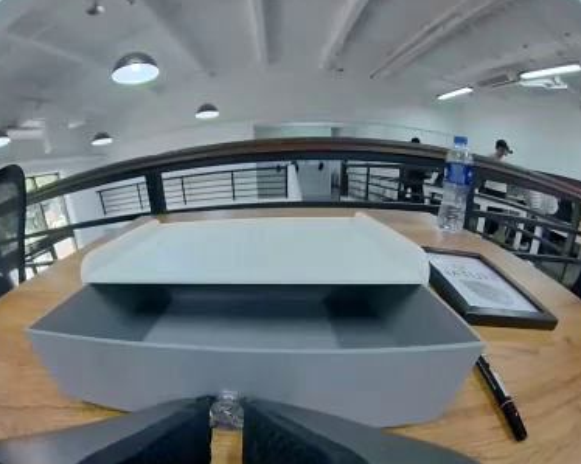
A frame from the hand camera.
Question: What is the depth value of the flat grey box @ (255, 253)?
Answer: about 0.18m

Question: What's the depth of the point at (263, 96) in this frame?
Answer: about 5.13m

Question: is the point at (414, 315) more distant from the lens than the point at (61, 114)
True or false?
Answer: false

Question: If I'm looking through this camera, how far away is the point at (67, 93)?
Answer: about 3.18m

